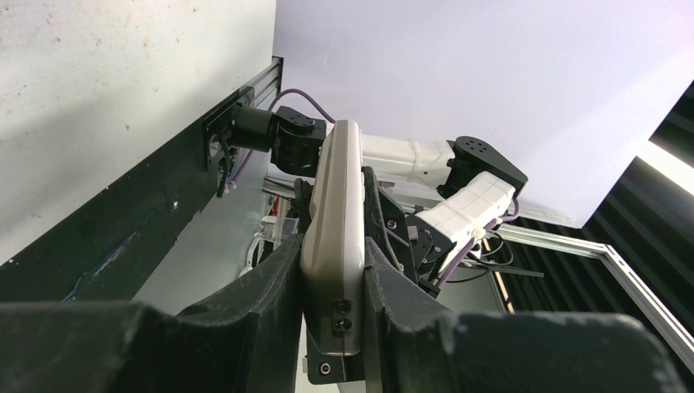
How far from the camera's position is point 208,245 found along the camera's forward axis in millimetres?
561

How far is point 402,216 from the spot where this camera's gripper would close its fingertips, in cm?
10.3

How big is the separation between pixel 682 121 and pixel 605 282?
45.37 inches

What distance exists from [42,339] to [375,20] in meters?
0.797

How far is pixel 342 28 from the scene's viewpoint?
2.413ft

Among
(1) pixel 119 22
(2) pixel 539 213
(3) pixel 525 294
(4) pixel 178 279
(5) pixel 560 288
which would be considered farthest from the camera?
(3) pixel 525 294

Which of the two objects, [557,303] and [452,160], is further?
[557,303]

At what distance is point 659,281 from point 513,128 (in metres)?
2.053

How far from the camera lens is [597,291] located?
259.3 cm

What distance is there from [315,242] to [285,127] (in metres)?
0.400

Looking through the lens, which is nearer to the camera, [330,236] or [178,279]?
[330,236]

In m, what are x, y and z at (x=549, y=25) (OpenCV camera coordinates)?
(0.421, -0.360, 0.721)

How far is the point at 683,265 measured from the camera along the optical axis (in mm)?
1973

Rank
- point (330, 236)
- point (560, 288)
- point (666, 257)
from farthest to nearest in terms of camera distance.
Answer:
1. point (560, 288)
2. point (666, 257)
3. point (330, 236)

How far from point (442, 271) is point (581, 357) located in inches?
14.74

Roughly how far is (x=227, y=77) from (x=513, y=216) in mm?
453

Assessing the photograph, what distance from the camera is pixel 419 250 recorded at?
0.338 meters

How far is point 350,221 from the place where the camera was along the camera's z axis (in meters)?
0.119

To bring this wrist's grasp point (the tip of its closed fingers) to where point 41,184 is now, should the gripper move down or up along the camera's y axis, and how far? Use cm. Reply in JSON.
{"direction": "up", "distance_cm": 2.7}

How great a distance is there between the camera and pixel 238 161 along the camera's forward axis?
0.628 m

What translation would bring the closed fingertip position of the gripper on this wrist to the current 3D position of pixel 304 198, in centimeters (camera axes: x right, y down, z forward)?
(-1.6, -1.8, 3.2)

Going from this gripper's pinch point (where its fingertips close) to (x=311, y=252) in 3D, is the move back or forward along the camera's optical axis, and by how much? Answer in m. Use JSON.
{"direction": "back", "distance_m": 0.037}

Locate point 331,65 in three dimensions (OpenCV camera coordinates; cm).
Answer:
(-2.9, -29.9, 77.9)

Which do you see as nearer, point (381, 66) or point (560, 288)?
point (381, 66)

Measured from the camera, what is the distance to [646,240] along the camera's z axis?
2208 millimetres

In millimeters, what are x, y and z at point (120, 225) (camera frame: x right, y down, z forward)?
(-197, 22, 309)

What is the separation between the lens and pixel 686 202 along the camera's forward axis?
6.847 ft
